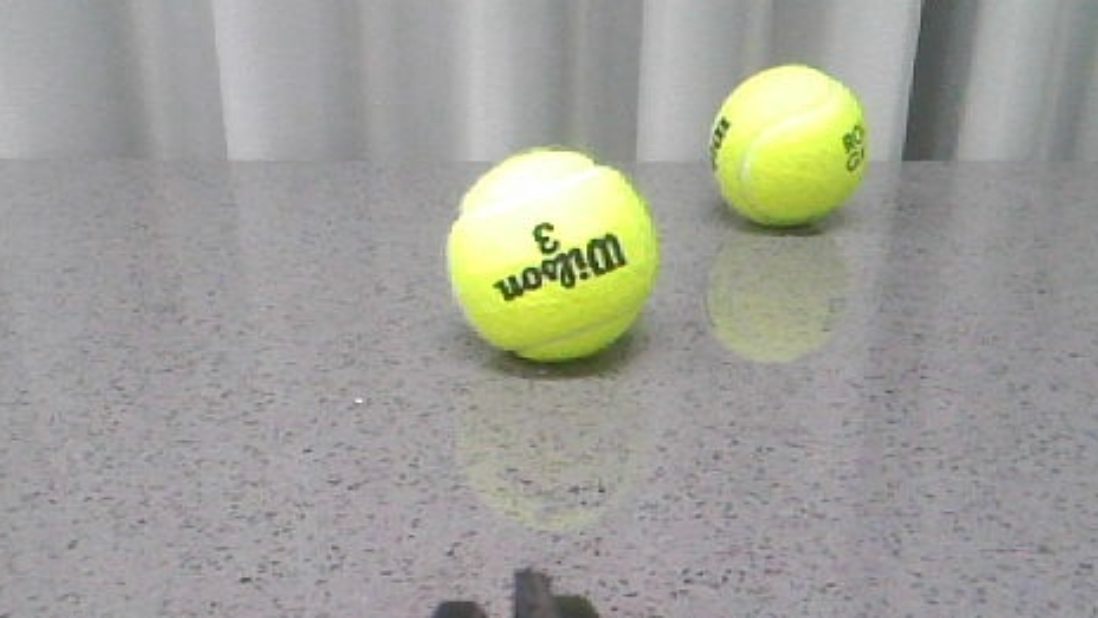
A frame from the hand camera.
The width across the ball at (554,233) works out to 7 cm.
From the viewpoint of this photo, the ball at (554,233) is 35 cm away.
